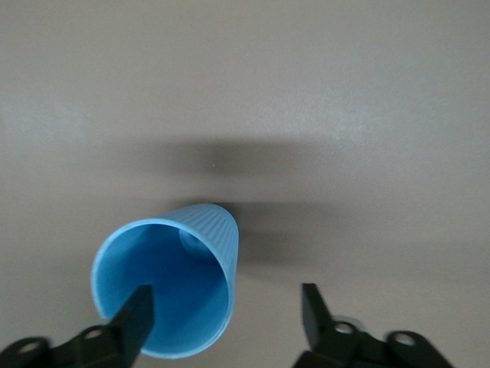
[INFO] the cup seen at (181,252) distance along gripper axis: 4.1 inches
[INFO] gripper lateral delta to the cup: left 1.9 inches
